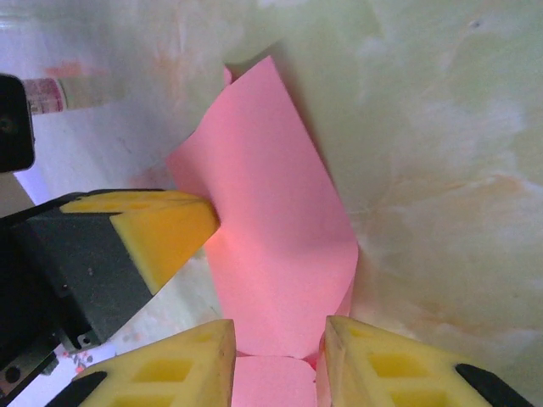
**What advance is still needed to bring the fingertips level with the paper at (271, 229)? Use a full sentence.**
In the gripper's forward direction, the gap from the tips to the paper at (271, 229) measures 0.034 metres.

